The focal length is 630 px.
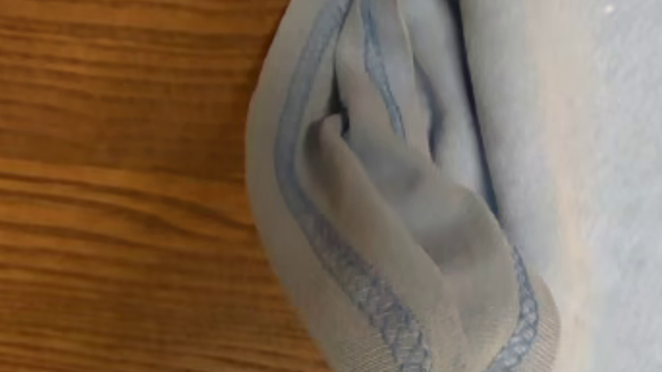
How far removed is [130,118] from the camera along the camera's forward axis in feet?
0.61

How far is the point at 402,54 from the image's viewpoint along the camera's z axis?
163 millimetres

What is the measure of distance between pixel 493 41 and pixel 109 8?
0.11 m

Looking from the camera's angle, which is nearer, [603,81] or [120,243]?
[603,81]

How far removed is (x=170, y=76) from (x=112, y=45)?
0.059 ft

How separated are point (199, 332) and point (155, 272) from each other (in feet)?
0.07

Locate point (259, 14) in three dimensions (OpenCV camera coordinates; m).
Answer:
(-0.020, -0.048, 0.180)

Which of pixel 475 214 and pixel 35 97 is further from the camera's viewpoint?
pixel 35 97

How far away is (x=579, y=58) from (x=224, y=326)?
129 mm

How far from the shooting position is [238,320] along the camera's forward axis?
19.2 cm

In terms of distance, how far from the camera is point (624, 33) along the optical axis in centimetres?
17.2

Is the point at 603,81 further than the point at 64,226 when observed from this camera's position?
No

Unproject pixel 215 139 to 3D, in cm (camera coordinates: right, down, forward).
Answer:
(-3.3, -1.3, 18.6)

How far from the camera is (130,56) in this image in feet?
0.60

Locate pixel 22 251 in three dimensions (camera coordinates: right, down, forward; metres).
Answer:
(-0.092, 0.020, 0.193)

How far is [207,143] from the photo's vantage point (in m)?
0.19

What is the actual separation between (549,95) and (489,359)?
7.1 cm

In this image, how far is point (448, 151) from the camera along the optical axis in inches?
6.49

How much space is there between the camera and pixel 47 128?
188 mm

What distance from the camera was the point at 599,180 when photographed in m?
0.17

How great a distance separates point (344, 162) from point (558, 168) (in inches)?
2.31
